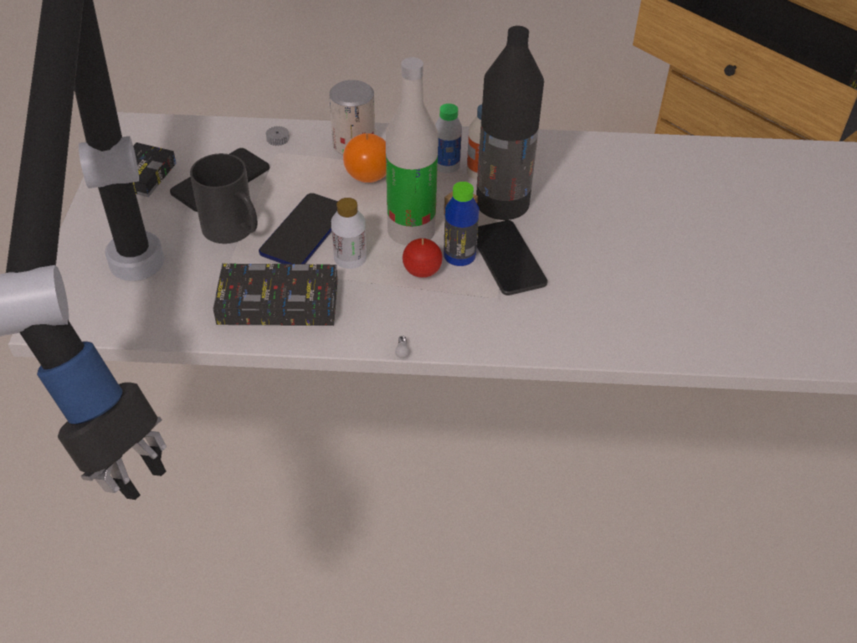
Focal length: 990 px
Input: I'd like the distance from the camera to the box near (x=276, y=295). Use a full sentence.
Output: The box near (x=276, y=295) appears at a camera distance of 1.41 meters.
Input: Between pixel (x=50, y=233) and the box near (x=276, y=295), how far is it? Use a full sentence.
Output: The vector from the box near (x=276, y=295) to pixel (x=50, y=233) has a length of 0.41 meters.
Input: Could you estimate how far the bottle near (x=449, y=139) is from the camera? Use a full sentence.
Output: The estimated depth of the bottle near (x=449, y=139) from the camera is 1.60 meters.
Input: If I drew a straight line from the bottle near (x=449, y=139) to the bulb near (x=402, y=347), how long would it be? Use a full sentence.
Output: From the bottle near (x=449, y=139) to the bulb near (x=402, y=347) it is 0.42 meters.
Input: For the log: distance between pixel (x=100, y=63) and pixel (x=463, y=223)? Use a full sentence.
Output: A straight line from pixel (x=100, y=63) to pixel (x=463, y=223) would be 0.54 meters long.
